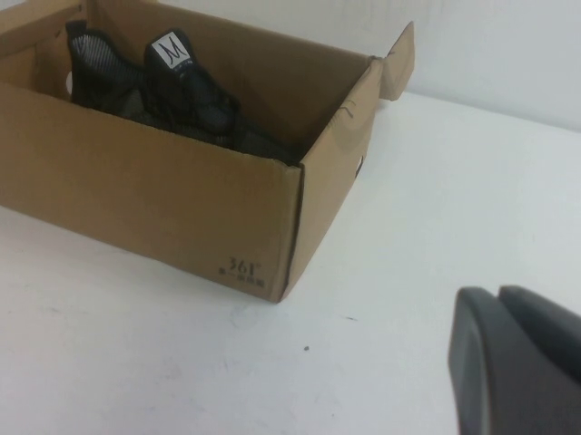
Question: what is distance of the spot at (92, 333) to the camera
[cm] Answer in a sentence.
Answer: Its depth is about 37 centimeters.

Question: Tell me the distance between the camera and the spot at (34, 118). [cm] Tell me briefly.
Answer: 38 centimeters from the camera.

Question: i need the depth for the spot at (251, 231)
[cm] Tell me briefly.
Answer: Roughly 37 centimeters from the viewpoint.

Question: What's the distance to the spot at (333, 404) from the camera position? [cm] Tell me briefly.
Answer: Roughly 34 centimeters from the viewpoint.

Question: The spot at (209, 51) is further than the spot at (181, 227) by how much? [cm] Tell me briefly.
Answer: 15 centimeters, approximately.

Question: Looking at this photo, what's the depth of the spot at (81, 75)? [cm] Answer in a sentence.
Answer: That's 50 centimeters.

